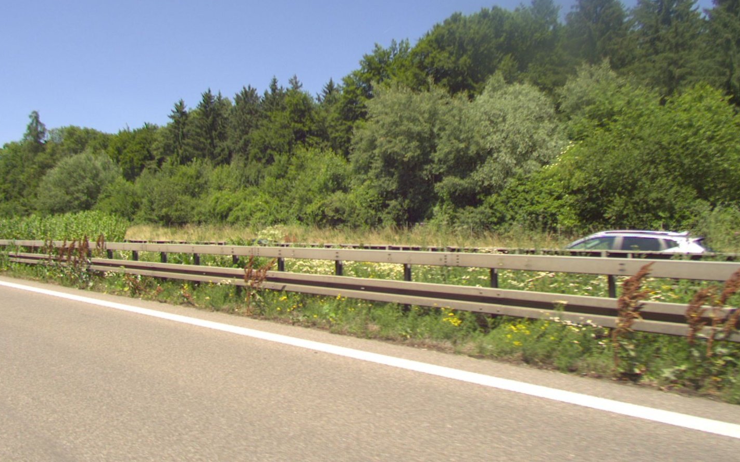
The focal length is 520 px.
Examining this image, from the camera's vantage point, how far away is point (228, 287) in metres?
10.2

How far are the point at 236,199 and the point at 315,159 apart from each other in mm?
9840

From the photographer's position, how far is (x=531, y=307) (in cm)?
620

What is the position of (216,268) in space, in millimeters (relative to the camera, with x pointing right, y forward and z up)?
(-3358, 11092, -801)

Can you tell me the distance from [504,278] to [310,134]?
67254 millimetres

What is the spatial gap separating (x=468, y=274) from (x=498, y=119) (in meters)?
32.1

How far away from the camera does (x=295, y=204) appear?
51016 mm

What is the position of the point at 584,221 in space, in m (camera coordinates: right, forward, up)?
(13.02, 33.63, 0.60)

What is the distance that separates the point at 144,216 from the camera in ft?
212

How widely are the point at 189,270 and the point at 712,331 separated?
8.49 metres

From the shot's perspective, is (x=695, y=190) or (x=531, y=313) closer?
(x=531, y=313)

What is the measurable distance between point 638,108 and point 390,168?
55.6ft

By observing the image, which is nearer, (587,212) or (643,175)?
(643,175)

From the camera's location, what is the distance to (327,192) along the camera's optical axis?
163 ft

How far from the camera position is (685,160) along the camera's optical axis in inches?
1210

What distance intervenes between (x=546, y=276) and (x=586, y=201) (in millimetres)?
27437

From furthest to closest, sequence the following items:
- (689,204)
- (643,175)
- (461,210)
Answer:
(461,210) → (643,175) → (689,204)

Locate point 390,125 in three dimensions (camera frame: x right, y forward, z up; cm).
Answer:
(143, 3897, 768)

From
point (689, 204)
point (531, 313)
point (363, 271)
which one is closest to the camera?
point (531, 313)

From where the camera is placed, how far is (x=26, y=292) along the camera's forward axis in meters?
11.9

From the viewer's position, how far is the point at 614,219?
3124 centimetres

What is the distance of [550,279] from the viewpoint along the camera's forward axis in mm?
7416

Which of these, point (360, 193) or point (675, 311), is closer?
point (675, 311)
